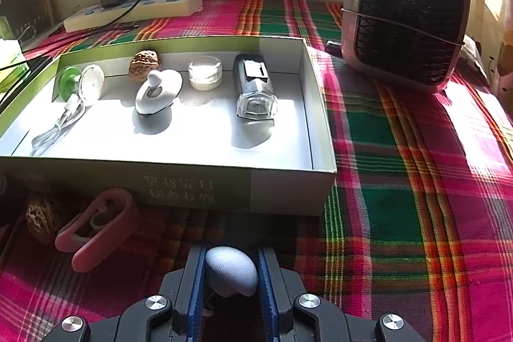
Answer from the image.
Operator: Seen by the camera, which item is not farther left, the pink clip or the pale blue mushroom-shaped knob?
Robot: the pale blue mushroom-shaped knob
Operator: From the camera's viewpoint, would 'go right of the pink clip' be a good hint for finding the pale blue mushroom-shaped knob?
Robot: yes
